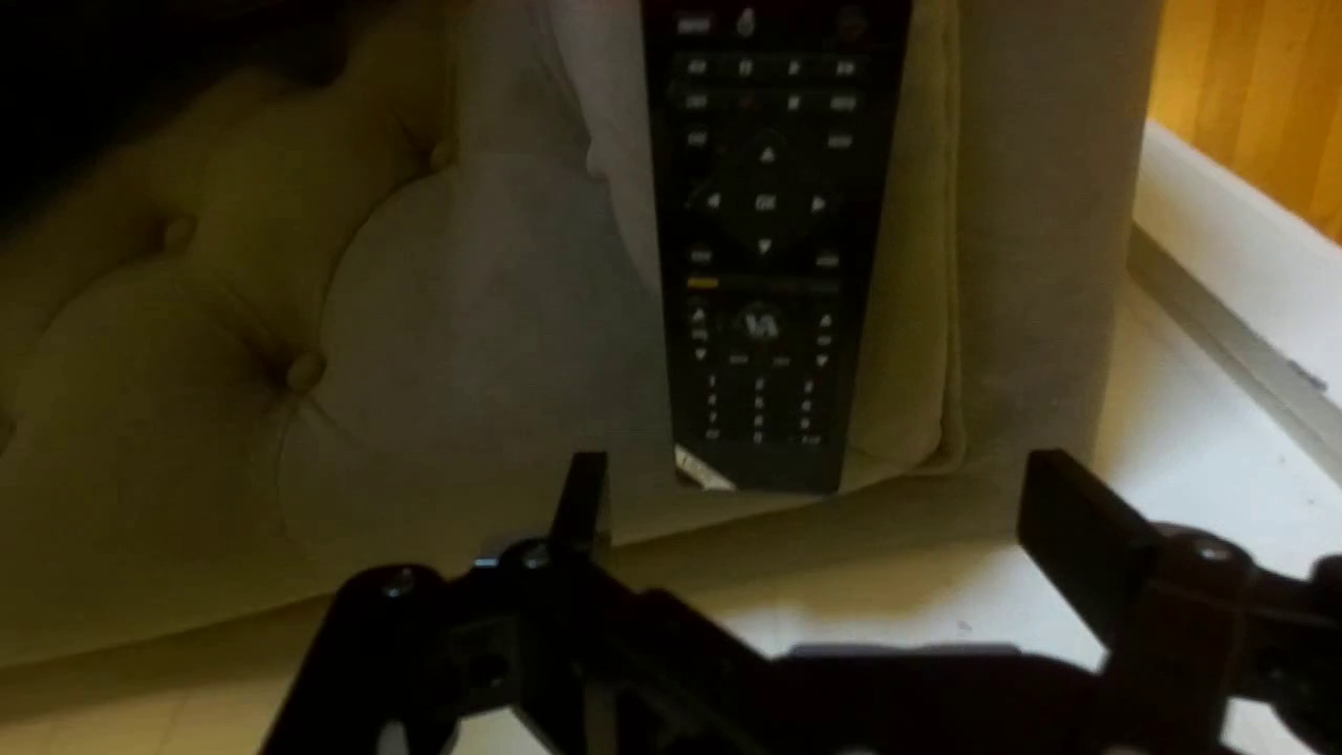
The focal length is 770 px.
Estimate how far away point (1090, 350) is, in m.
0.291
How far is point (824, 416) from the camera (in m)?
0.230
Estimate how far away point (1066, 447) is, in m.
0.325
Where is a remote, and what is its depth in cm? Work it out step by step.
Position in the image: (771, 251)
Opposite edges: (658, 247), (877, 247)
Size in pixels = 877 - 658 = 219 px
Real size ≈ 5.4 cm
Depth = focal length · real size / size in pixels = 770 · 5.4 / 219 = 19.0 cm
